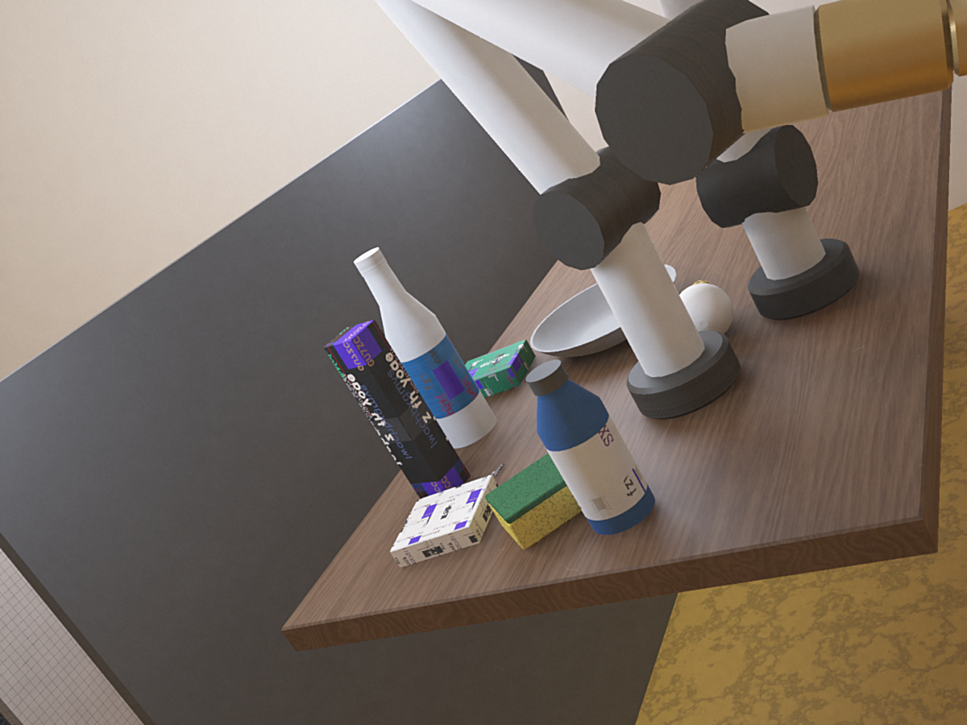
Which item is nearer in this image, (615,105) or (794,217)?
(615,105)

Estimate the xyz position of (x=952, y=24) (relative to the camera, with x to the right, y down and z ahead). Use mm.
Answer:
(227, -163, 484)

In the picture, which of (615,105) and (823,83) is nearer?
(823,83)

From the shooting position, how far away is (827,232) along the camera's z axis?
1.10 m

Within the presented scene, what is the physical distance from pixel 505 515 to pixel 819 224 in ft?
1.82

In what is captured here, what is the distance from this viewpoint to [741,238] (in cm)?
122.4

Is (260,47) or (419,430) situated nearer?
(419,430)

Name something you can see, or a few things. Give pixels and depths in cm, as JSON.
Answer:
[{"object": "bottle", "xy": [428, 356], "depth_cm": 105.9}, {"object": "box", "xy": [396, 409], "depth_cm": 96.4}]

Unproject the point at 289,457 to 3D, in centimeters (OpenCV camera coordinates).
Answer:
(-26.4, 12.9, 136.5)

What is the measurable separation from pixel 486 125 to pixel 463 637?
93.7 cm

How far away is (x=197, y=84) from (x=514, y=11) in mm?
2924

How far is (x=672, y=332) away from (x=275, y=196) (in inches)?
31.25

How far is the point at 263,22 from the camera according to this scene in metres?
3.22

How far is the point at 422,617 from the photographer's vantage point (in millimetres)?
848

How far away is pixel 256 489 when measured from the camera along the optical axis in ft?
4.27

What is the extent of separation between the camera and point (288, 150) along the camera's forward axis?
3.38 m

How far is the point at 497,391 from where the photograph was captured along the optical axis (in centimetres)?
118.5

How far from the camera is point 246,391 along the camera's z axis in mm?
1334
